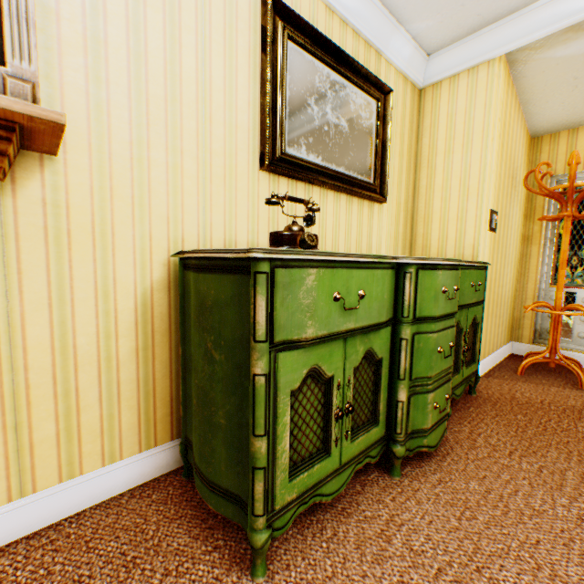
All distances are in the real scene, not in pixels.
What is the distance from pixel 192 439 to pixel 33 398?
0.68 m

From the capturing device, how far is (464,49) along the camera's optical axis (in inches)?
105

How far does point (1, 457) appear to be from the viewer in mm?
1152

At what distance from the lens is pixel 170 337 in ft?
5.10

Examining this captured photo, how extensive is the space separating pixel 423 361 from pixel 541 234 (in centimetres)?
342

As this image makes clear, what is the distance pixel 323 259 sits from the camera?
109 cm

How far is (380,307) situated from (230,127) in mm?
1310

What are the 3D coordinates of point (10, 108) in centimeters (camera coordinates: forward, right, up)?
(82, -79, 51)

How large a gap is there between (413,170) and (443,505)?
296cm

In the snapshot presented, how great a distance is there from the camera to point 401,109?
2871 mm

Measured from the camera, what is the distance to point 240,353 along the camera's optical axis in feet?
3.54

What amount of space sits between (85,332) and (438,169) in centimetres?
326

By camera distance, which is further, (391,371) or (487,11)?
(487,11)

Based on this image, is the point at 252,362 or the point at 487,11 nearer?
the point at 252,362

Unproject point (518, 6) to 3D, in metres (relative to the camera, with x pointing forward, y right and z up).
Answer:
(2.30, 1.79, 2.25)

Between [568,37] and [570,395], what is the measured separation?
3.13 meters

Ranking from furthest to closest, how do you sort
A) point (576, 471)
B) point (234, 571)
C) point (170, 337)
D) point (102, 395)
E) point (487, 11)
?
point (487, 11), point (576, 471), point (170, 337), point (102, 395), point (234, 571)

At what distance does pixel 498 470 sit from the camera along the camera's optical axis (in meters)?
1.67

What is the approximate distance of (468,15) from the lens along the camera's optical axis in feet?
7.84

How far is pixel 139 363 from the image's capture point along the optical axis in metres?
1.46

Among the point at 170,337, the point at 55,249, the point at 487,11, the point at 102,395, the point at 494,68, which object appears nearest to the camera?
the point at 55,249

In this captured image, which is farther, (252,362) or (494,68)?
(494,68)

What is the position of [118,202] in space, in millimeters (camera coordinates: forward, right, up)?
(1341, -798, 413)
